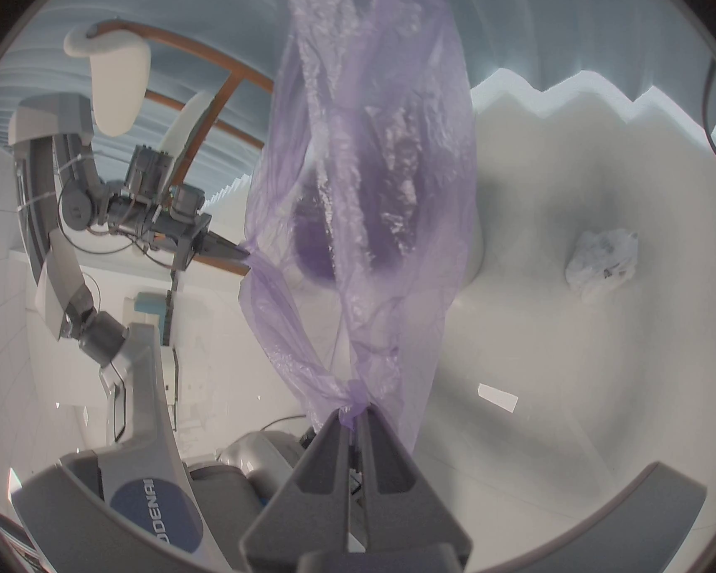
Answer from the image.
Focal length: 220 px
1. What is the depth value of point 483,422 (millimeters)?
279 mm
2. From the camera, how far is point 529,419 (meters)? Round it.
0.24 m
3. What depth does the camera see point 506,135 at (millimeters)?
344 mm
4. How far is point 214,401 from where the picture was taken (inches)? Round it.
41 in
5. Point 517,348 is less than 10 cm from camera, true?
nope
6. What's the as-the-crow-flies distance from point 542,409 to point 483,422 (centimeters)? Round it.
9 cm
